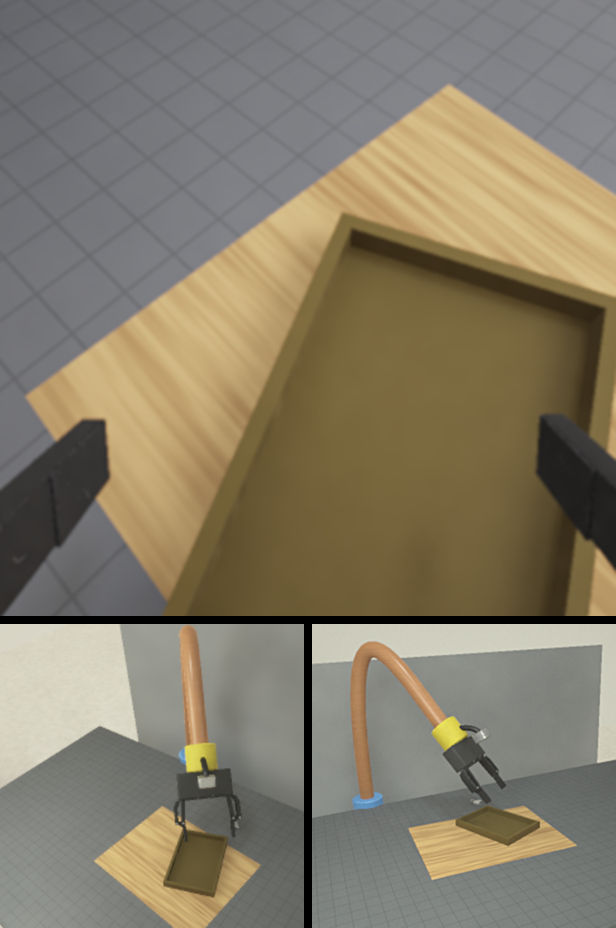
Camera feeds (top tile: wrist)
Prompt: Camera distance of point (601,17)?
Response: 12.4 inches from the camera.

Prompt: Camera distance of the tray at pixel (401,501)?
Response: 7.7 inches from the camera.

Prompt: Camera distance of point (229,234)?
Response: 9.9 inches from the camera.

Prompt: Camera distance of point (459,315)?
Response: 8.9 inches from the camera.

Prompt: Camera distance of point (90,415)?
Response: 8.5 inches from the camera.

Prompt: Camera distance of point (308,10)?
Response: 12.7 inches from the camera.

